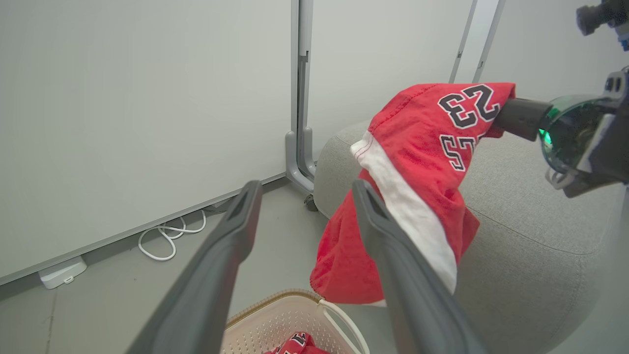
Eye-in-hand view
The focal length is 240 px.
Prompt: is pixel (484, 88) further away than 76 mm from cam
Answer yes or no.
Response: yes

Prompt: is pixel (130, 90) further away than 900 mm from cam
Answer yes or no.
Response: no

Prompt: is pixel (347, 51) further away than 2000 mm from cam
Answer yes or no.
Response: no

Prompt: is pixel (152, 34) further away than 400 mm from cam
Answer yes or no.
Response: yes

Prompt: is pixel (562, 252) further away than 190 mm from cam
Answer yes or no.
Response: yes

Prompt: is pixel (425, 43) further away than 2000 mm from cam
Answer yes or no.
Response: no

